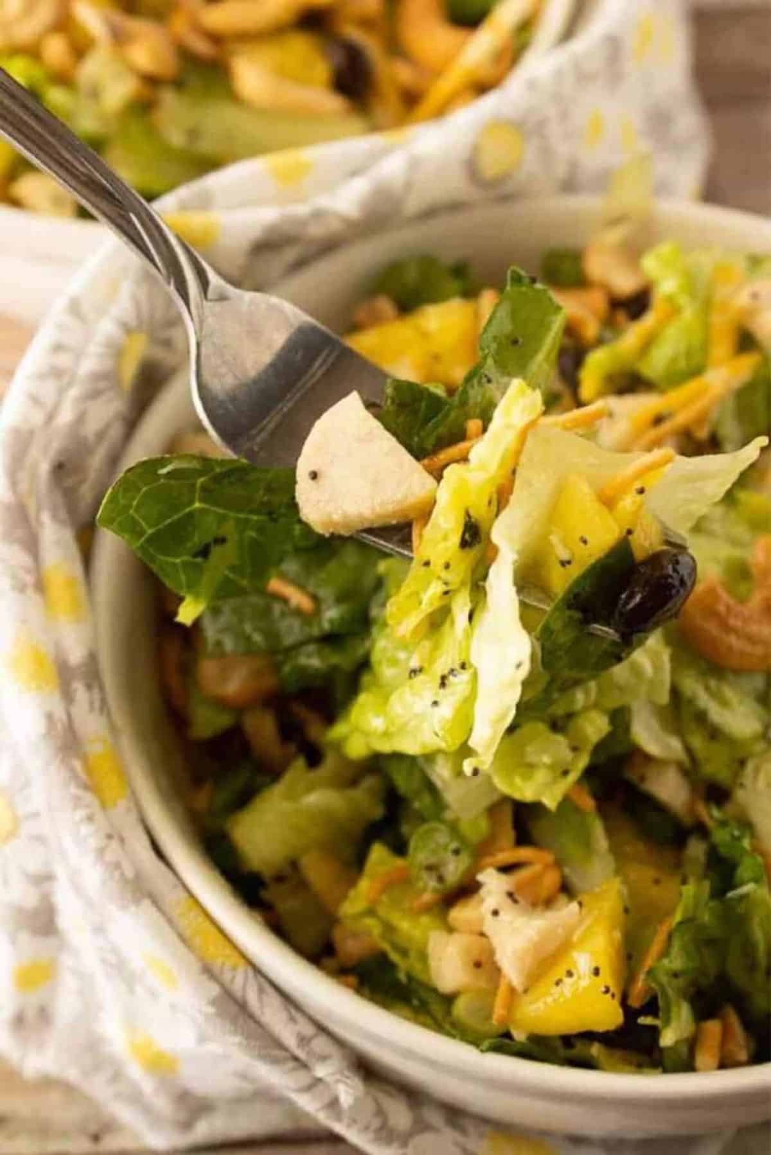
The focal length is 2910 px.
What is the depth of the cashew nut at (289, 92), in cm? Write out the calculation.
Opposite edges: (228, 60), (349, 110)
True size ≈ 2.3 cm
Apparent size = √((349 − 228)² + (110 − 60)²) = 131 px
Distance = focal length × true size ÷ apparent size = 2910 × 2.3 ÷ 131 = 51.1 cm
